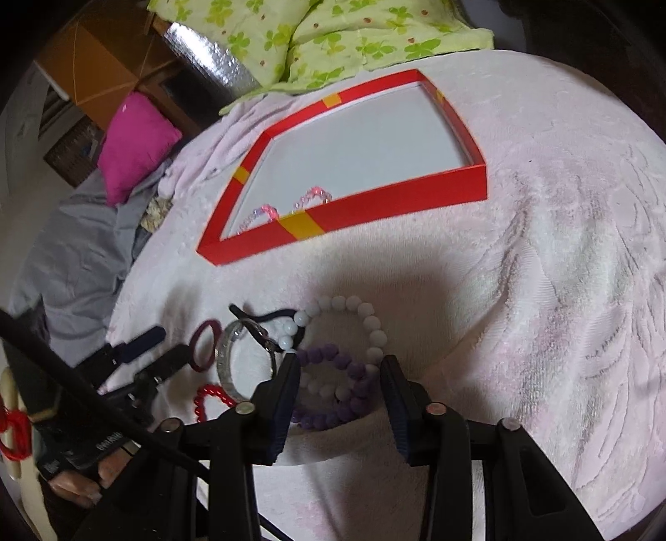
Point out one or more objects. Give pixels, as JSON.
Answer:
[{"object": "purple bead bracelet", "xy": [333, 387]}, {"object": "white bead bracelet", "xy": [354, 321]}]

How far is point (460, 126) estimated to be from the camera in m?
0.154

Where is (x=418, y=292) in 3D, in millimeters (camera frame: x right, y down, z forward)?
(46, -1, 139)

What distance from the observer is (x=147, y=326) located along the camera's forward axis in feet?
0.992

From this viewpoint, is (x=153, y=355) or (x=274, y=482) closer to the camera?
(x=274, y=482)

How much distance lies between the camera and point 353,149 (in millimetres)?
231

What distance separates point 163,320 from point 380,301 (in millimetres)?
287

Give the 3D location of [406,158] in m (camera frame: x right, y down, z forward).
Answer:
(0.058, -0.114, 0.190)

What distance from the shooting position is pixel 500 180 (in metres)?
0.147

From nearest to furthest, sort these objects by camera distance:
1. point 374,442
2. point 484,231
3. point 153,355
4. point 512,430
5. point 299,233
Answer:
point 512,430 < point 374,442 < point 484,231 < point 299,233 < point 153,355

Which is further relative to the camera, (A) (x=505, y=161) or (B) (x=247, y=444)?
(A) (x=505, y=161)

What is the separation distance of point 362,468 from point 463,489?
0.082 meters

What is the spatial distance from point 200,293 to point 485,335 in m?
0.272

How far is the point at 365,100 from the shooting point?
28.7 centimetres

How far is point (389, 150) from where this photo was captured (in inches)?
8.04

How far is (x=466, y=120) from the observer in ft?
0.623

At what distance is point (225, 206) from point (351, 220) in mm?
179

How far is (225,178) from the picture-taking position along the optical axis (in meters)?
0.408
